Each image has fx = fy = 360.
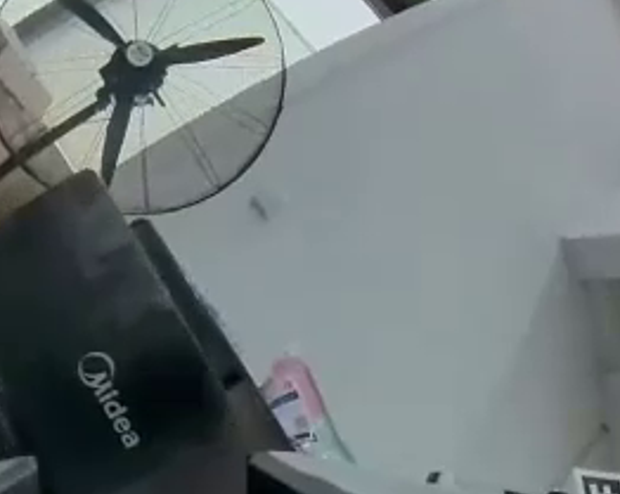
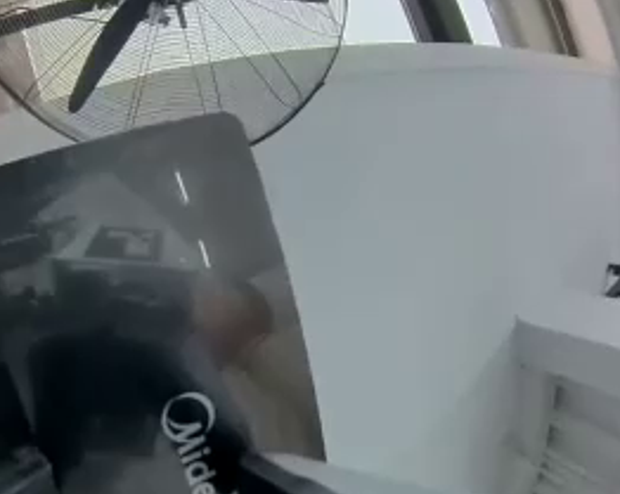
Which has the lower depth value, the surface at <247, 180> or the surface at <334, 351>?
the surface at <247, 180>
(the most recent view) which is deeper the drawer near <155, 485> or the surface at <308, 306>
the surface at <308, 306>
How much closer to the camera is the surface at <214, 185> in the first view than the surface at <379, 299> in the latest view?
0.34 meters
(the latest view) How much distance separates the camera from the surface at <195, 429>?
approximately 0.08 meters
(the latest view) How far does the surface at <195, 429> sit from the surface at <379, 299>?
approximately 1.21 meters
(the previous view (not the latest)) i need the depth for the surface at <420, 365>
approximately 1.35 meters
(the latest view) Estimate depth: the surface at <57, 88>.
approximately 0.53 meters
